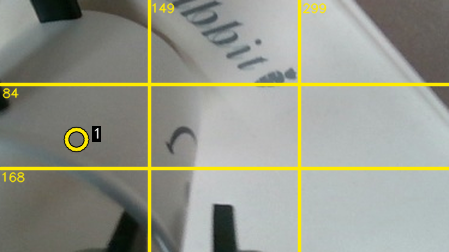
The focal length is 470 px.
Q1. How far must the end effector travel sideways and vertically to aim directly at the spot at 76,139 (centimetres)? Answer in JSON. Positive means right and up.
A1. {"right_cm": -2.1, "up_cm": 5.0}

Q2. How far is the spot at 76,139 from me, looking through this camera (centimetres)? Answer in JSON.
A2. {"answer_cm": 11.4}

